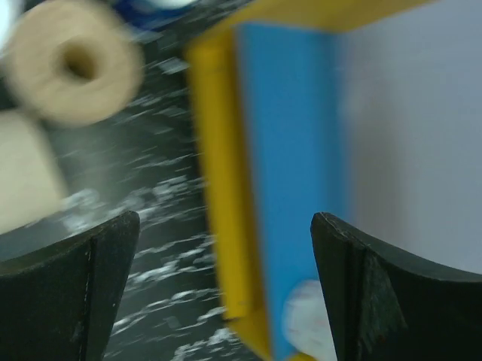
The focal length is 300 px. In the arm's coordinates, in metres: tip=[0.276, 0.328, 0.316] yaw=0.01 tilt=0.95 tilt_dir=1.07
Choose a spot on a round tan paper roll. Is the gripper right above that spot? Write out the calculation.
Round tan paper roll: pixel (74, 67)
Where the gripper would land: (101, 177)
Gap right in the image ≈ -0.038 m
Gap up in the image ≈ 0.119 m
Image right, in the arm's axes = (cos(yaw), sin(yaw)) = (cos(0.01), sin(0.01)) = (1.000, 0.010)
Image up, in the arm's axes = (-sin(yaw), cos(yaw)) = (-0.010, 1.000)
Move = gap right × image right + gap up × image up = -0.038 × (1.000, 0.010) + 0.119 × (-0.010, 1.000) = (-0.039, 0.119) m
Target = tip + move = (0.276, 0.328) + (-0.039, 0.119) = (0.237, 0.447) m
Distance to move = √((-0.039)² + 0.119²) = 0.125 m
Lined up (within 0.02 m)? 0.125 ≥ 0.02, so no
